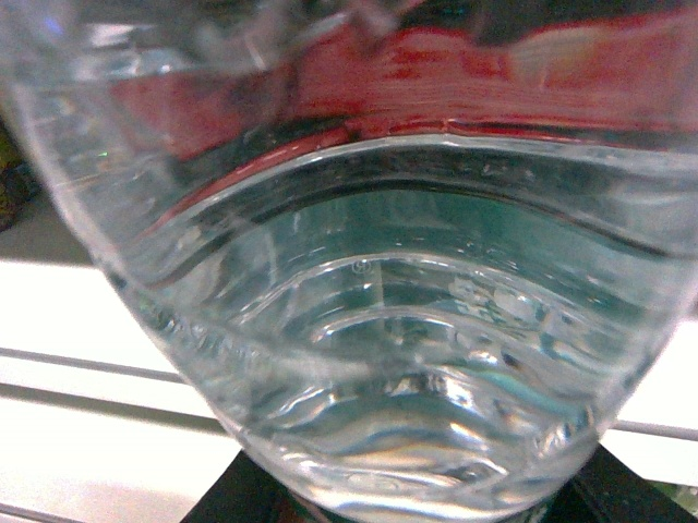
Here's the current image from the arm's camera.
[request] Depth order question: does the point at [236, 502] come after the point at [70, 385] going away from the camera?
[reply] no
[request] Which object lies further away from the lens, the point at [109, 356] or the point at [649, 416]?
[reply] the point at [109, 356]
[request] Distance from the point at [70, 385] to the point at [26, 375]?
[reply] 1.7 inches
